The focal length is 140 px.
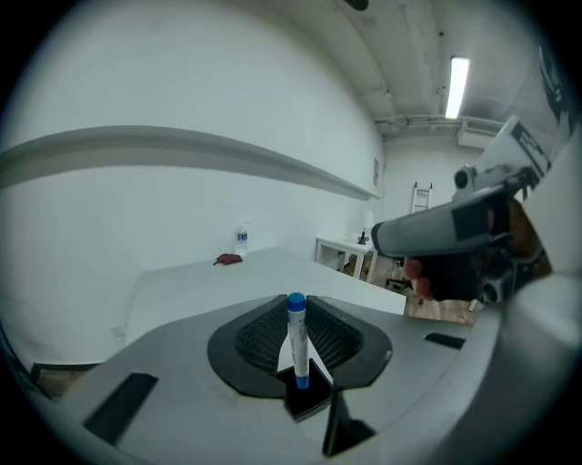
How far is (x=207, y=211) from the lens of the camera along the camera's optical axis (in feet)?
2.21

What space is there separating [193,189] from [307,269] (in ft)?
2.44

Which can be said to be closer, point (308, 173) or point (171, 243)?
point (171, 243)

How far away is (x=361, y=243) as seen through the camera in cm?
124.0

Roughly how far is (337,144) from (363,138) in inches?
32.47

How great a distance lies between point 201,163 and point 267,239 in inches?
25.22

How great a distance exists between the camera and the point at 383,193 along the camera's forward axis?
2.67 m

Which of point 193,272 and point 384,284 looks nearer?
point 193,272

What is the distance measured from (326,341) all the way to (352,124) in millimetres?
1946

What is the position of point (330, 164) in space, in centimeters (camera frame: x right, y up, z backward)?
(34.1, 59.3, -112.7)

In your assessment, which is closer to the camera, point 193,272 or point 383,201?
point 193,272

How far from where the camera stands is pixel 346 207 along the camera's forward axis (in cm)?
173.3

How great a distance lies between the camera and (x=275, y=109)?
655 millimetres

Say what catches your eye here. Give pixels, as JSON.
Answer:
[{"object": "small square black pen holder", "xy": [306, 400]}]

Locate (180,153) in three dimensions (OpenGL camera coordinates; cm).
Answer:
(-54.5, 38.3, -50.4)

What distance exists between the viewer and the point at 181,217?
0.58m

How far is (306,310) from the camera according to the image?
10.0cm

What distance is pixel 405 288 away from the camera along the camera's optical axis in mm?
1482
